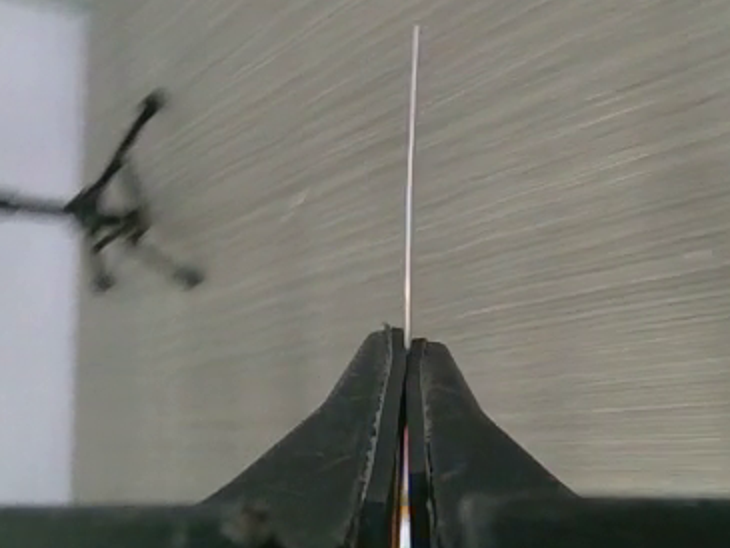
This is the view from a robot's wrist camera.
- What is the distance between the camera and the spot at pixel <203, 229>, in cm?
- Approximately 70.2 centimeters.
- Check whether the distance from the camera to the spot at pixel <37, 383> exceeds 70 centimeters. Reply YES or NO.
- YES
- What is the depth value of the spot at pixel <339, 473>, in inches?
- The depth is 3.3 inches.
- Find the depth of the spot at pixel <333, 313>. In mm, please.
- The spot at pixel <333, 313> sits about 544 millimeters away.
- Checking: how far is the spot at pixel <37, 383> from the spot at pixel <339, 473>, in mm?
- Around 928 millimeters.
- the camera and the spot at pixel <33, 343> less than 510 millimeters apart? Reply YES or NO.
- NO
